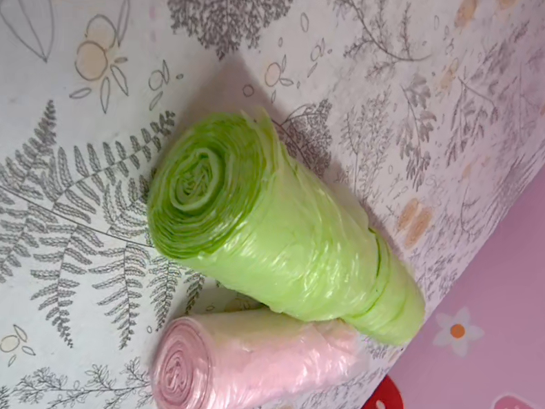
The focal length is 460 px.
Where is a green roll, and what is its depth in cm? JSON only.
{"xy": [247, 219], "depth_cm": 15.4}
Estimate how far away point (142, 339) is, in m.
0.228
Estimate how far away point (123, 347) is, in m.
0.221
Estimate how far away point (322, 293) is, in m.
0.217
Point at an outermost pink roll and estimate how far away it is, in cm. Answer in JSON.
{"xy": [238, 360], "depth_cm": 22.4}
